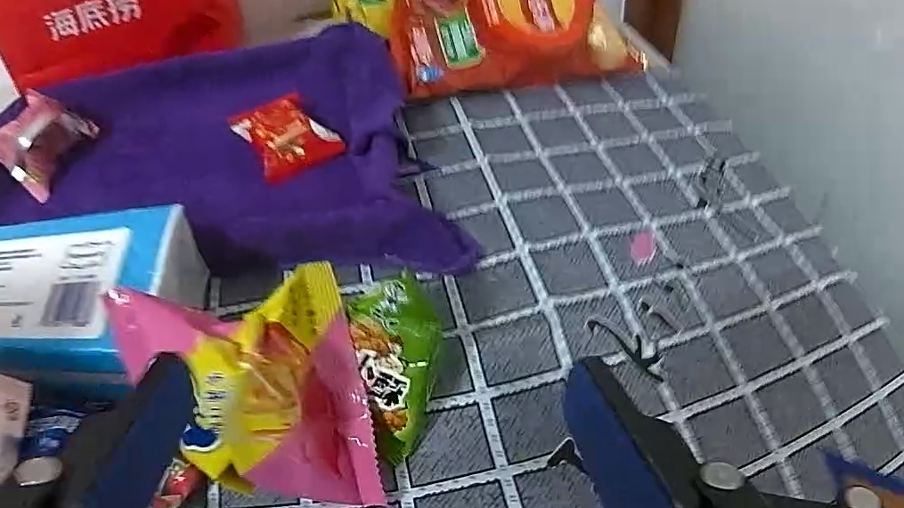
If someone subtracted the length of the green snack packet near [394, 326] from the length of the orange chip bag near [513, 28] and got a negative number, did they make an error?

yes

Would the green snack packet near [394, 326] slide through a gap that the orange chip bag near [513, 28] only barely fits through?

yes

